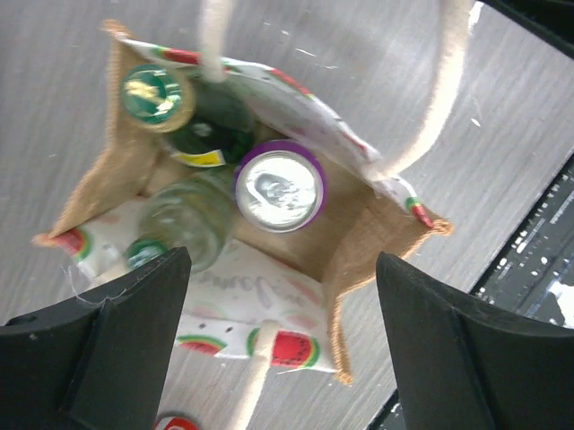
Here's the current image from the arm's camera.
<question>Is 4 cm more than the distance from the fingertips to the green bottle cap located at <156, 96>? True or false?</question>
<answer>false</answer>
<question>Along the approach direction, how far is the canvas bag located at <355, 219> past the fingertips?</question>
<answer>13 cm</answer>
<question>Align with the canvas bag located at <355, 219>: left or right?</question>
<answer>right</answer>
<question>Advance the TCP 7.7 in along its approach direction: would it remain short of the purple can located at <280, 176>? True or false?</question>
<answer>false</answer>
